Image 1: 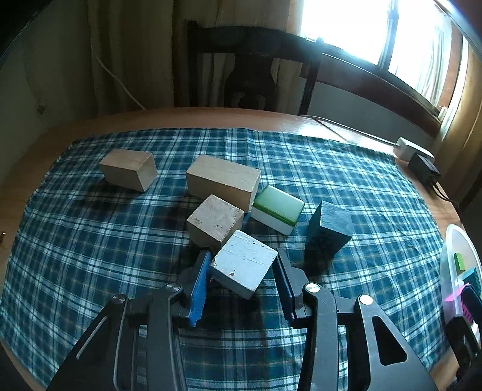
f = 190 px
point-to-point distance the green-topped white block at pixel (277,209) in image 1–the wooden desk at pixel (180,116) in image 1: 261 mm
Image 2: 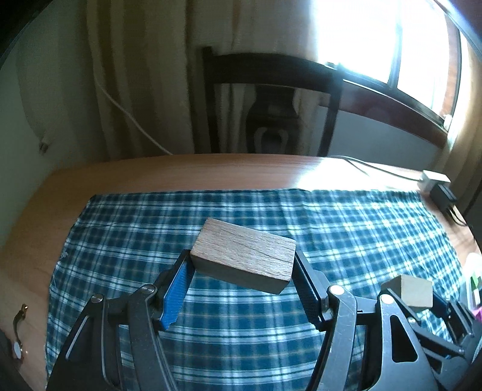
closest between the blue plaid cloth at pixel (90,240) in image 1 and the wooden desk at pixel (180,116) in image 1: the blue plaid cloth
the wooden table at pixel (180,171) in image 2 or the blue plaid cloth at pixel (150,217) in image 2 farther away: the wooden table
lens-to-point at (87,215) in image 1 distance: 143 mm
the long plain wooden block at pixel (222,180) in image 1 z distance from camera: 150 mm
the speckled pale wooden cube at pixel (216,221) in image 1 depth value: 123 mm
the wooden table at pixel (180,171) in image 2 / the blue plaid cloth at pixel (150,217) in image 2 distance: 104 mm
